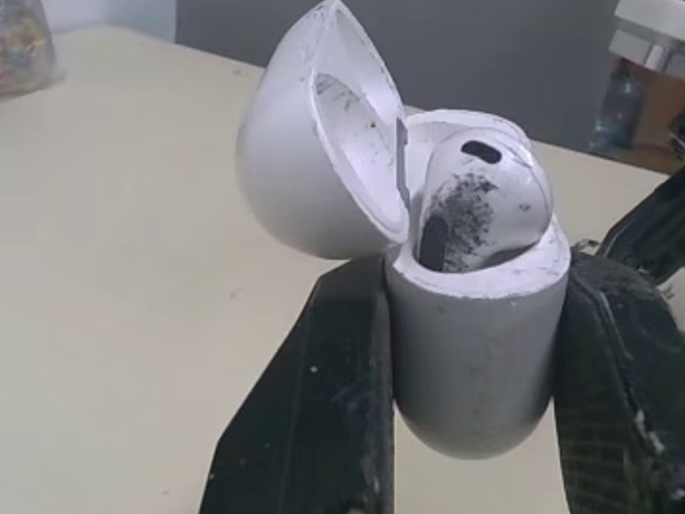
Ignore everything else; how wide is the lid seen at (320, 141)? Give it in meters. Looks like 0.019 meters.
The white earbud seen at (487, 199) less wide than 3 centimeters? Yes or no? yes
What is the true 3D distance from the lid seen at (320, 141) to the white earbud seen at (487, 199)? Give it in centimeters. Roughly 1.9 centimeters.
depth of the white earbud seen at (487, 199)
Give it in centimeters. 8.0 centimeters from the camera.
